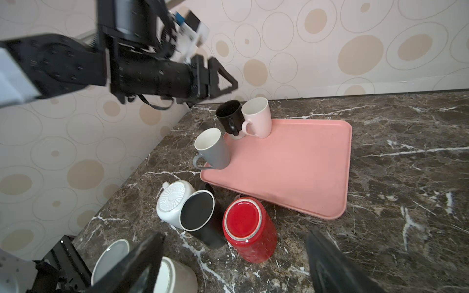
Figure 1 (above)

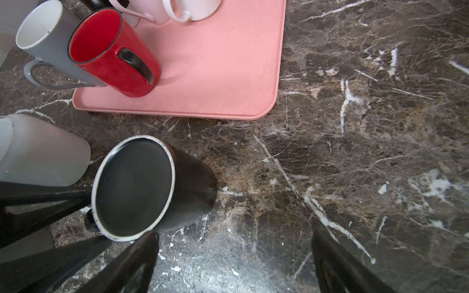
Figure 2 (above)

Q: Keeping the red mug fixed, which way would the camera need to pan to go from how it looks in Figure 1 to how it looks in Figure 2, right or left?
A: Right.
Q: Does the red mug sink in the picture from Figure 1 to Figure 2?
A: No.
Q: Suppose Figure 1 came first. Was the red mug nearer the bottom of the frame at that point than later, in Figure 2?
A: Yes.
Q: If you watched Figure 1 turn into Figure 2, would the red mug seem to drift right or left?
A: Left.
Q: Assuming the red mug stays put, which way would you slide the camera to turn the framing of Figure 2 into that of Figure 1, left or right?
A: Left.
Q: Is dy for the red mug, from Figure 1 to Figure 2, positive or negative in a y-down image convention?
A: Negative.
